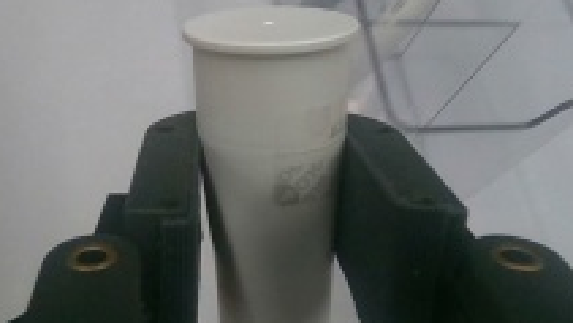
Answer this for the image: the surface at x=169, y=305 closer to the camera than the surface at x=340, y=194? Return JSON.
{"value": true}

Is the surface at x=14, y=93 out past 10 centimeters from the camera? Return JSON.
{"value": true}

The surface at x=259, y=180 closer than 5 centimeters to the lens? Return JSON.
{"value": false}

Depth order question: does the surface at x=414, y=194 come after the surface at x=433, y=52 going away from the camera? Return JSON.
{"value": false}

What's the camera depth reading for the surface at x=444, y=202, in centimetres? A rough figure will do. Return JSON.
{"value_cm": 8}

